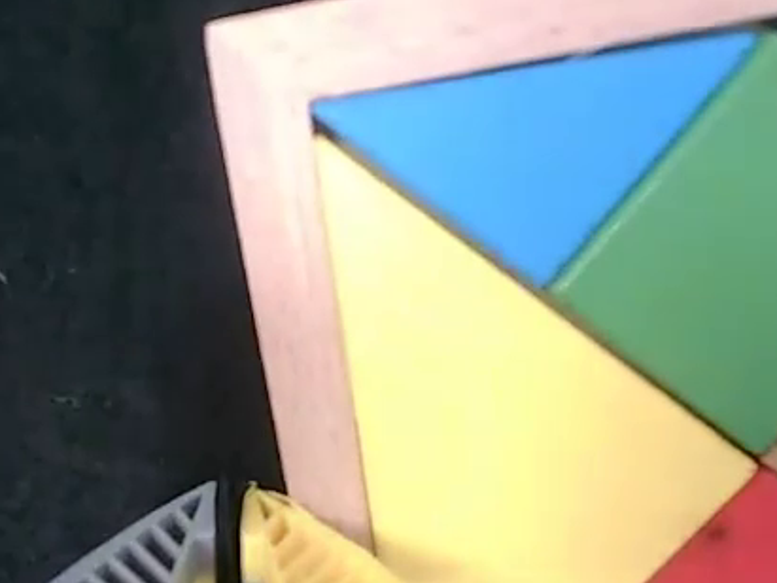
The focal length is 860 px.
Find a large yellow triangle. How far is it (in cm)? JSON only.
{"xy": [500, 487], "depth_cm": 11.3}
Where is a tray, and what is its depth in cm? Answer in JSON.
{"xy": [282, 277], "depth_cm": 10.6}
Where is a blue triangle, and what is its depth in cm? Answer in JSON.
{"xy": [539, 142], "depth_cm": 9.9}
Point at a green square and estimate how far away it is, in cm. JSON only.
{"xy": [743, 277], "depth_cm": 10.3}
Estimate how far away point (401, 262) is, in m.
0.10
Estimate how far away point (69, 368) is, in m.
0.11
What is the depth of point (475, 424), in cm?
11.1
